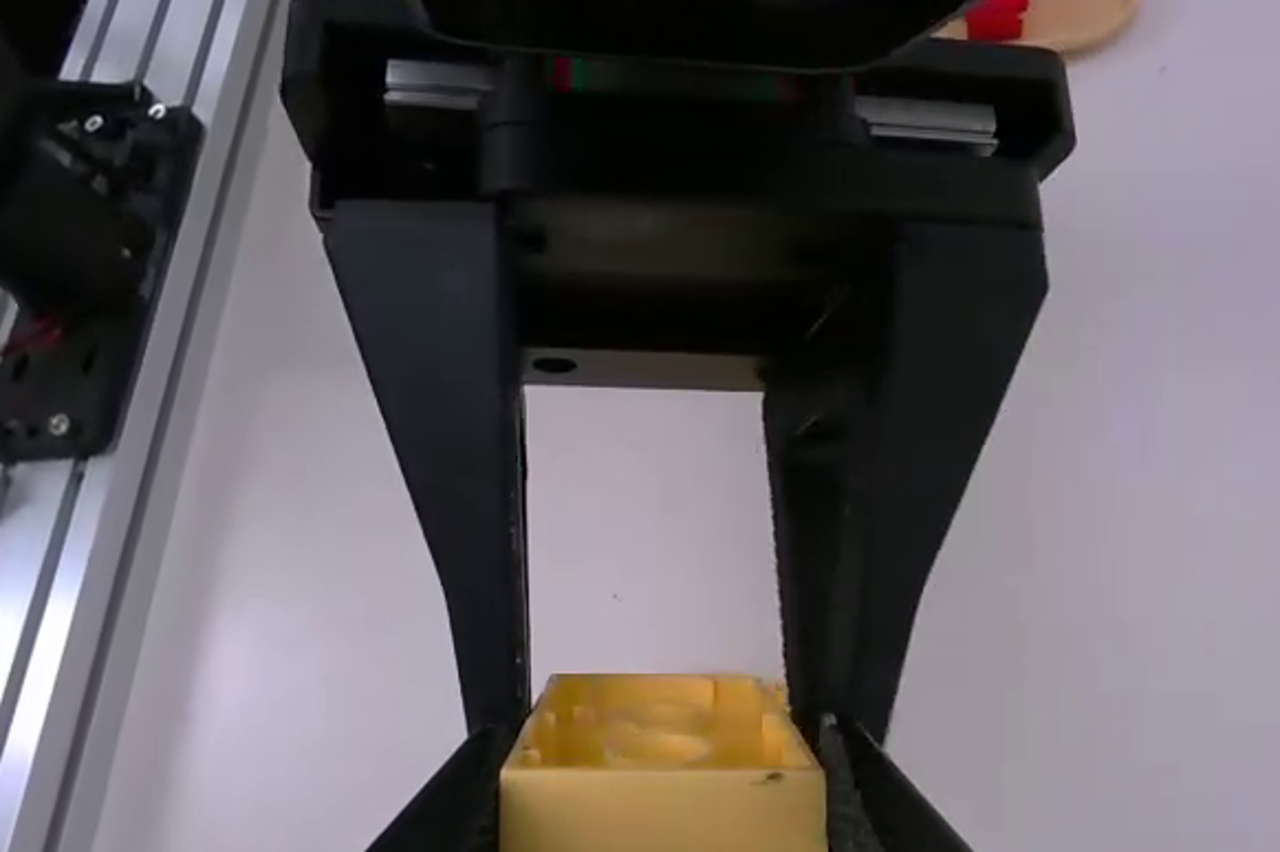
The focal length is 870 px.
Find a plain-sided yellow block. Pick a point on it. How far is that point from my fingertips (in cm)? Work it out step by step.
Where the fingertips would meet: at (661, 771), depth ≈ 9.5 cm
Plain-sided yellow block: at (664, 842), depth ≈ 8.0 cm
Ahead = object depth − fingertip depth = 8.0 − 9.5 = -1.5 cm
Right of the fingertips ≈ 0.0 cm
Down from the fingertips ≈ 0.1 cm
Straight-line distance = √(ahead² + right² + down²) = √((-1.5)² + 0.0² + 0.1²) = 1.5 cm
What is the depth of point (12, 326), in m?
0.411
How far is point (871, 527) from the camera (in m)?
0.106
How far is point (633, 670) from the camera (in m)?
0.338
